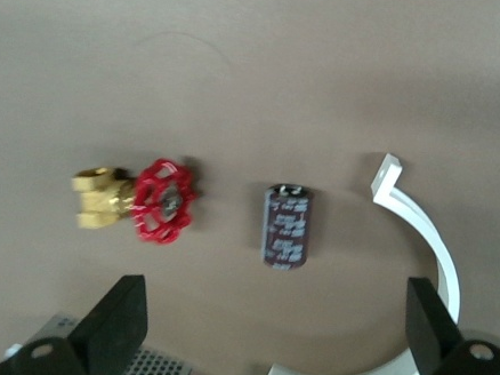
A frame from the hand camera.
[INFO] the red wheel at (153,200) depth from viewpoint: 10.1 inches
[INFO] the electrolytic capacitor at (290,228) physical width: 1.1 inches
[INFO] approx. length of the electrolytic capacitor at (290,228): 2.1 inches
[INFO] depth reading for the electrolytic capacitor at (290,228): 10.6 inches
[INFO] depth reading for the white curved strip at (428,238): 10.5 inches
